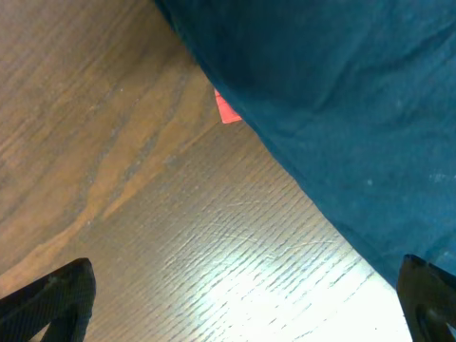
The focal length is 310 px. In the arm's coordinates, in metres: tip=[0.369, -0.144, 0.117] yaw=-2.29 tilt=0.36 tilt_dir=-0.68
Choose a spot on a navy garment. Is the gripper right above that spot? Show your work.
Navy garment: at (389, 90)
Going straight down, the gripper lands at: (246, 206)
Error right in the picture: about 0.093 m
Error up in the picture: about 0.079 m
Picture right, in the arm's axes = (cos(yaw), sin(yaw)) = (cos(-2.29), sin(-2.29)) = (-0.659, -0.752)
Picture up, in the arm's axes = (-sin(yaw), cos(yaw)) = (0.752, -0.659)
Move = error right * picture right + error up * picture up = 0.093 * (-0.659, -0.752) + 0.079 * (0.752, -0.659) = (-0.002, -0.122) m
Goal = tip + move = (0.369, -0.144) + (-0.002, -0.122) = (0.367, -0.266) m
Length of the move = sqrt((-0.002)^2 + (-0.122)^2) = 0.122 m
Lined up (within 0.02 m)? 0.122 >= 0.02, so no
